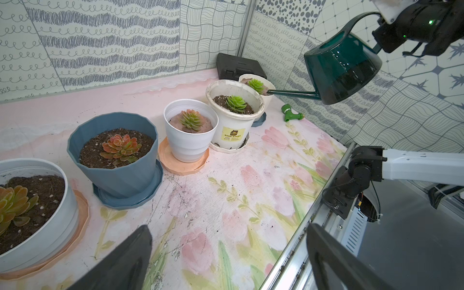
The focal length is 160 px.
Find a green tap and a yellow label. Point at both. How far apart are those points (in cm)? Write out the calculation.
Green tap: pixel (289, 116), depth ~ 69.8 cm
Yellow label: pixel (232, 135), depth ~ 46.1 cm
Gap in the image plane ~ 26.1 cm
Depth gap = 69.8 - 46.1 = 23.7 cm
Straight-line distance = sqrt(gap in the image plane**2 + depth gap**2) = sqrt(26.1**2 + 23.7**2) = 35.3 cm
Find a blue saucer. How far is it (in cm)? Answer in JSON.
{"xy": [129, 202], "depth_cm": 33.8}
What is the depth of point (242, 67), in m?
0.801
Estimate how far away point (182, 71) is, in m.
0.786
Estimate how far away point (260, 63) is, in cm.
91.7
